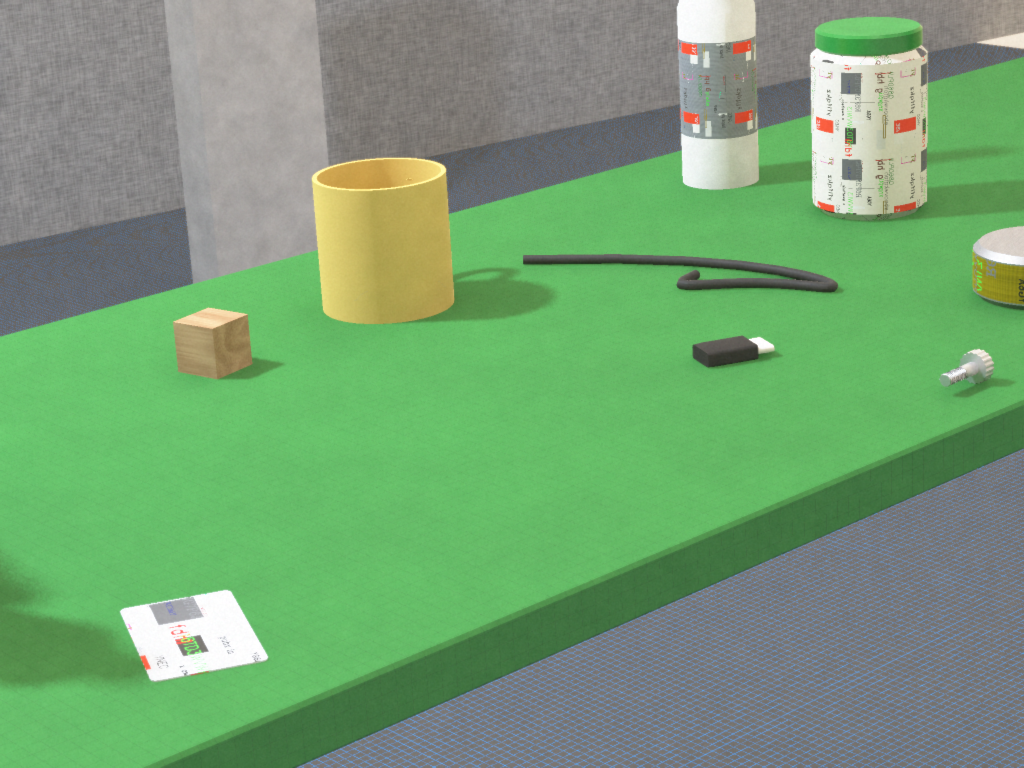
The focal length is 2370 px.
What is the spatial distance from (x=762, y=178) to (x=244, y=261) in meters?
2.802

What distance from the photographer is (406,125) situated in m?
5.712

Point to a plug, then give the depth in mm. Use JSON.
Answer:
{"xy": [730, 350], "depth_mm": 1437}

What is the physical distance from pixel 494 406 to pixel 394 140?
14.307 feet

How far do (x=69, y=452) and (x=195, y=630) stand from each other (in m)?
0.278

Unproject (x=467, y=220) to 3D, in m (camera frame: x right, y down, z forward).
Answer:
(-0.034, -0.124, 1.799)

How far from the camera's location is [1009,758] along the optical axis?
107.75 inches

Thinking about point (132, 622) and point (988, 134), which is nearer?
point (132, 622)

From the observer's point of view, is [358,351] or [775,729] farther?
[775,729]

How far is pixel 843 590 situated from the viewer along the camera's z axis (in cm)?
320.8

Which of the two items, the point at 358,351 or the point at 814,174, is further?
the point at 814,174

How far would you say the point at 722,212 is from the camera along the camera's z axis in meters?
1.780

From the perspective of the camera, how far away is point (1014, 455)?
365.0 centimetres

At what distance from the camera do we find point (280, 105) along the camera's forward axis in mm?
4560

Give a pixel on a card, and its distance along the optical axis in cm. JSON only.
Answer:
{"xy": [192, 636], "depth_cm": 110.6}

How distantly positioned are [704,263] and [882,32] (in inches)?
8.78

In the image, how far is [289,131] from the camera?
15.049 feet

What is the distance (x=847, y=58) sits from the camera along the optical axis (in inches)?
66.93

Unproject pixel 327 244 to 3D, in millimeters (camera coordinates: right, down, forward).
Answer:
(-122, -92, 1561)
